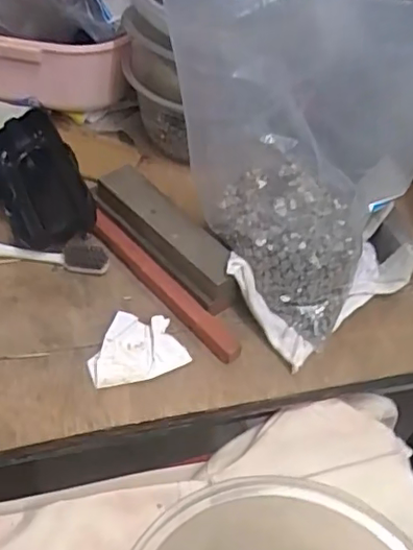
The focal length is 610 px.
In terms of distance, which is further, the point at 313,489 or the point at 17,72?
the point at 17,72

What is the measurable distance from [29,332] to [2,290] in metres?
0.036

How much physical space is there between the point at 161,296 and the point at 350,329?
116 mm

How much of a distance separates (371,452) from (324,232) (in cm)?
13.0

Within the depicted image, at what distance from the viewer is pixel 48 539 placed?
284 mm

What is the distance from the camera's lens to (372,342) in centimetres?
36.8

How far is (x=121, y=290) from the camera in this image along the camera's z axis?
14.62 inches

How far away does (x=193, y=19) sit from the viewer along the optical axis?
12.73 inches

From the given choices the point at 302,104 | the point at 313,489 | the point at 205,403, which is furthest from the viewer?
the point at 302,104

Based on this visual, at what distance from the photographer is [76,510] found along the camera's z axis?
0.294 metres

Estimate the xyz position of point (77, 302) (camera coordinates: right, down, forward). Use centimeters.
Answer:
(-7.7, 1.6, 36.0)

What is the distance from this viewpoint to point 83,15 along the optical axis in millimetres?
441

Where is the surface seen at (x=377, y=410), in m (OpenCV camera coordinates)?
(0.105, 0.084, 0.380)

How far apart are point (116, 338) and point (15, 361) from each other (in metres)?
0.056

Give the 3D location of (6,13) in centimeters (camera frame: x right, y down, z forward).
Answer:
(-14.0, -18.2, 43.3)

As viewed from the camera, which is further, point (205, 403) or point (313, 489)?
point (205, 403)

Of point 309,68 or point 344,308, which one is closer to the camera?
point 309,68

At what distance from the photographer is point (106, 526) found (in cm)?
29.2

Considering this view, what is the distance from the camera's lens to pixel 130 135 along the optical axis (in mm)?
459

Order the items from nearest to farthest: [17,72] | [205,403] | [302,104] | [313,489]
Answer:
[313,489]
[205,403]
[302,104]
[17,72]

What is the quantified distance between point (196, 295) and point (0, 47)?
8.86 inches

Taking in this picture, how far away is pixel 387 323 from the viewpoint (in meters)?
0.383

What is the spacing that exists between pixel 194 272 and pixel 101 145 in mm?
166
